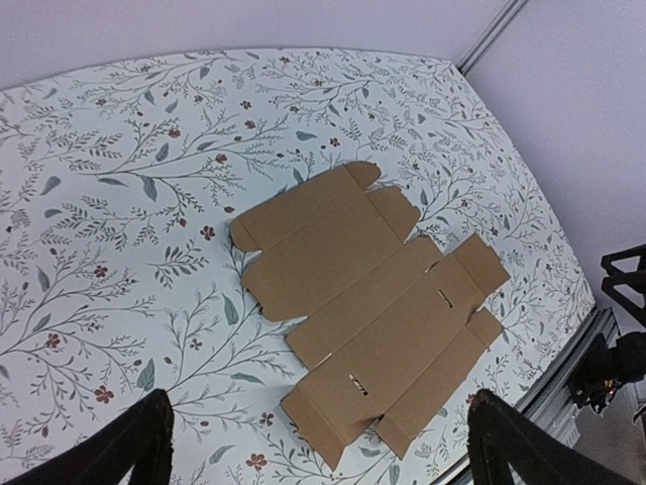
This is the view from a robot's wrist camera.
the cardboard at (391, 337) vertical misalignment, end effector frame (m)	down by 0.187
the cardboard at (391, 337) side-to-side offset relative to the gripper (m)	right by 0.084
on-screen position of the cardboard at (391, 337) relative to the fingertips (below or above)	above
